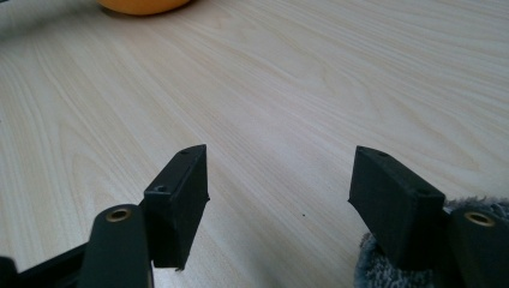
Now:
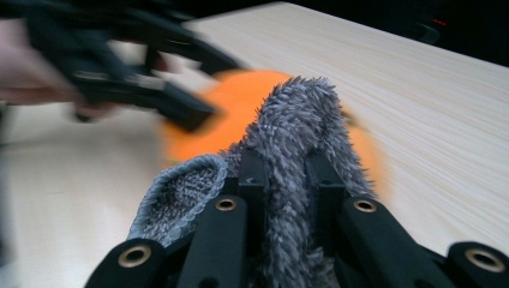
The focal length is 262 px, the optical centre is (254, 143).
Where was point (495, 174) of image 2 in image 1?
[468, 52]
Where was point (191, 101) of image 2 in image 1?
moved
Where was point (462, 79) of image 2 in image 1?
out of view
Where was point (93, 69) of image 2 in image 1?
out of view
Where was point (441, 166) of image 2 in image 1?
[407, 50]
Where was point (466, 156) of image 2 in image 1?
[438, 38]
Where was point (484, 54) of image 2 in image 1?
out of view
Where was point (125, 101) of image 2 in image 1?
moved
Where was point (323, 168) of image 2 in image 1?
on the gripper
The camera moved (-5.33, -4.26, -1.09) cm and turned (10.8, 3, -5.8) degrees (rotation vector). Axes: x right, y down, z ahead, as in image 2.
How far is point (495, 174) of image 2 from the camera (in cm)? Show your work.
Match in image 1: (468, 52)
Lens distortion: small
Without the rotation = (468, 52) rotated by (-10.8, -3, 5.8) degrees = (444, 126)
Shift in x = 444 − 495 = -51 px
Pixels from centre = 444 − 254 = 190 px
Depth = (focal length × move right − pixels from centre × move ahead) / shift = (262 × (-5.33) − 190 × (-1.09)) / (-51) = (-1396.46 − (-207.1)) / (-51) = -1189.36 / (-51) = 23.3 cm
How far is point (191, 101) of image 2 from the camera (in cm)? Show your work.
Match in image 1: it moved, so can't triangulate
Estimated depth ≈ 14.3 cm
